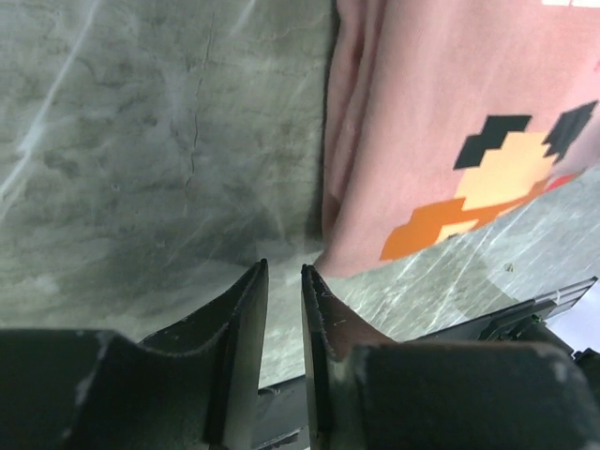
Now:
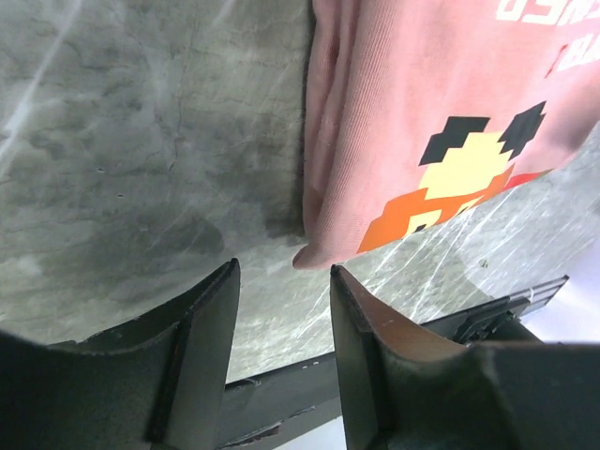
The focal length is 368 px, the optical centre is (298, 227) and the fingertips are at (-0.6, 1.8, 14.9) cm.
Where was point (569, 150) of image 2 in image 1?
out of view
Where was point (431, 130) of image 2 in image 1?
[466, 130]
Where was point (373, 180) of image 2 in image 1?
[398, 184]
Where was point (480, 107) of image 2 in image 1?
[521, 104]
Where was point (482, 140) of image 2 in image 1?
[523, 141]
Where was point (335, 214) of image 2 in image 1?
[354, 220]
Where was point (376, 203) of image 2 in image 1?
[401, 210]
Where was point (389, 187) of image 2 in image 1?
[417, 193]
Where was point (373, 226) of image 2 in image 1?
[397, 233]
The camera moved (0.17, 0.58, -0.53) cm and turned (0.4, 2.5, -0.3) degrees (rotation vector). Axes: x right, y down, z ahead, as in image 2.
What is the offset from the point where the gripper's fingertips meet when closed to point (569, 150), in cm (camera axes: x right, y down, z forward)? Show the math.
Match in image 1: out of view, so can't triangulate
Depth by eye ≈ 21.9 cm
Right of the camera ≈ 16.4 cm
Down from the camera ≈ -4.6 cm
From the fingertips = (right, down, depth) - fingertips = (16.4, -4.6, 21.9) - (-0.6, 1.8, 14.9) = (17.0, -6.4, 7.0) cm
If I closed now, would that point be between the fingertips? no
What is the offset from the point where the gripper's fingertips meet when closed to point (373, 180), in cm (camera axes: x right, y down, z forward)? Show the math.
Match in image 1: (398, 184)
Lens distortion: small
With the camera's turn undone = (398, 184) rotated by (-0.4, -2.5, 0.3) degrees = (381, 188)
Parallax in x = 381 - 373 = 8 px, too small to triangulate
Depth by eye ≈ 13.1 cm
Right of the camera = (x - centre x) * depth / focal length = (373 - 298) * 13.1 / 368 = 2.7 cm
Down from the camera = (y - centre y) * depth / focal length = (180 - 227) * 13.1 / 368 = -1.7 cm
From the fingertips = (right, down, depth) - fingertips = (2.7, -1.7, 13.1) - (-0.6, 1.8, 14.9) = (3.3, -3.5, -1.8) cm
If I closed now, would that point be between the fingertips? no
